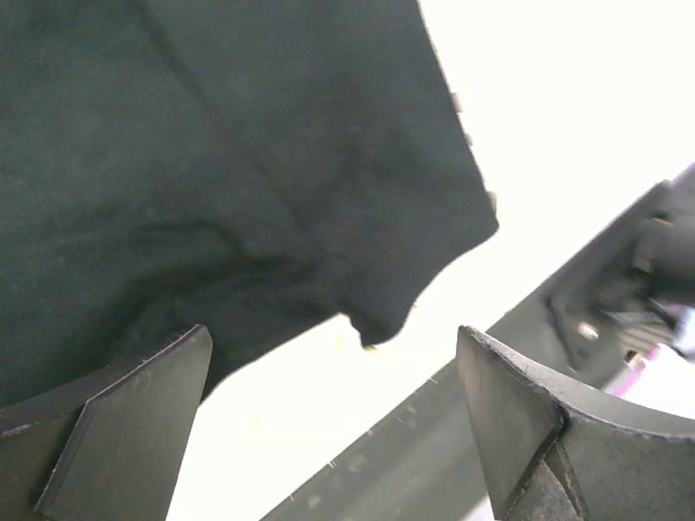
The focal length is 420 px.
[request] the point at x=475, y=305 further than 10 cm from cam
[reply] yes
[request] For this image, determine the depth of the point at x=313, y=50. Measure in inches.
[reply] approximately 6.7 in
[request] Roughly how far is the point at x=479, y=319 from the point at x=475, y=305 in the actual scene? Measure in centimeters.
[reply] approximately 1.0 cm
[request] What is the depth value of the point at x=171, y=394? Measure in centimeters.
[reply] approximately 11.5 cm
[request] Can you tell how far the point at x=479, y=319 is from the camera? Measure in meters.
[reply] approximately 0.249 m
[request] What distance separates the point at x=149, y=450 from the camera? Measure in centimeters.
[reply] approximately 10.3 cm
